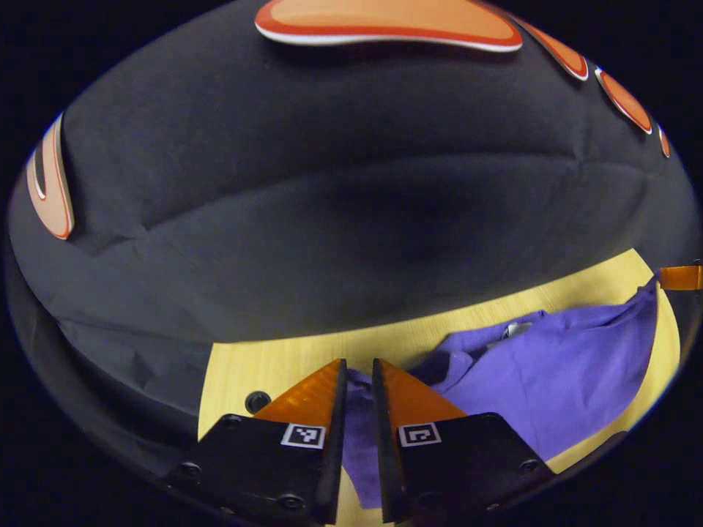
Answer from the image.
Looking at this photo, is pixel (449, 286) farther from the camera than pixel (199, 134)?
yes

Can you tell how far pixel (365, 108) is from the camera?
about 8.1 centimetres

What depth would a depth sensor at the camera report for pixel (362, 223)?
about 15.2 centimetres

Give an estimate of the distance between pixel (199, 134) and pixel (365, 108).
about 8.0 centimetres

